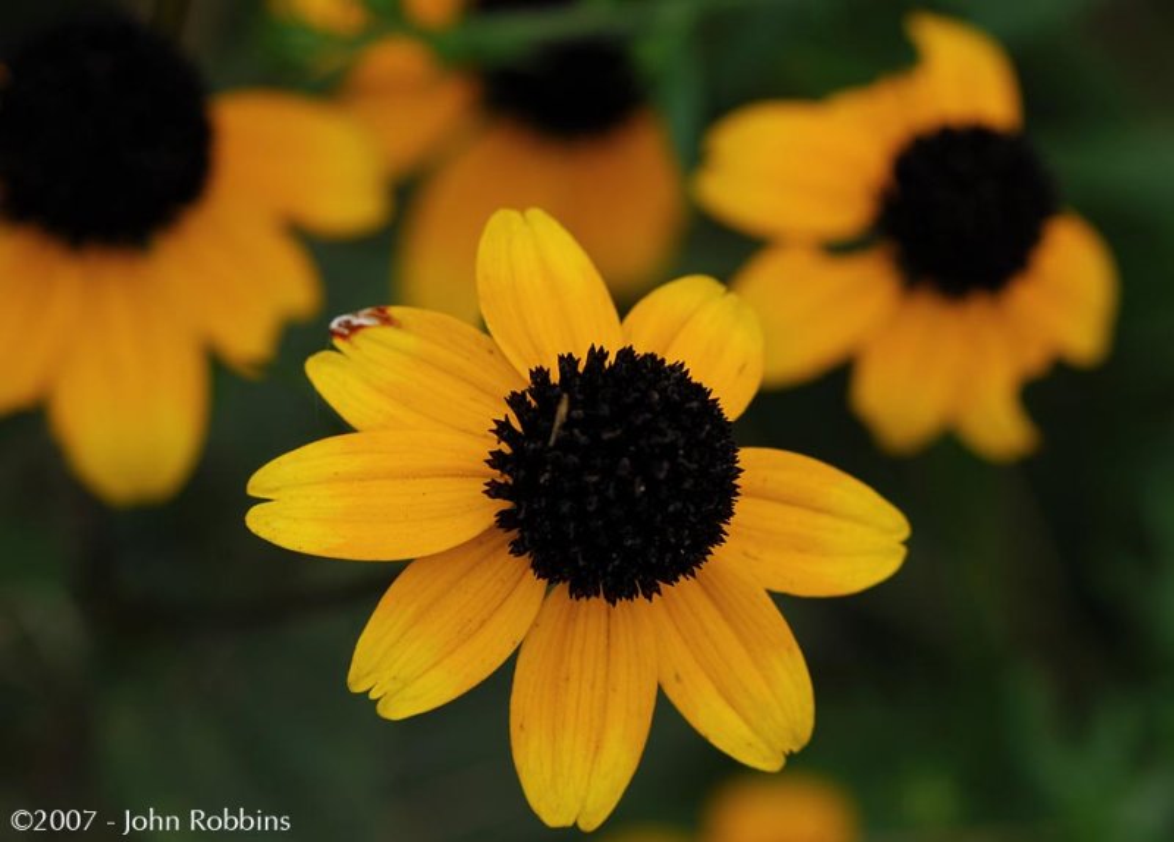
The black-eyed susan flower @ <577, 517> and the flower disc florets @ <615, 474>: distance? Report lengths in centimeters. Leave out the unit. 0.4
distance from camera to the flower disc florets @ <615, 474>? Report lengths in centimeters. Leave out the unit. 14.0
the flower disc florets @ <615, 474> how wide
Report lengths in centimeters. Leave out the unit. 1.6
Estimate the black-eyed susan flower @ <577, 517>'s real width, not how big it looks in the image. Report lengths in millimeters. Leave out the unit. 38
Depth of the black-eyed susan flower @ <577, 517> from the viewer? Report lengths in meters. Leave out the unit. 0.139
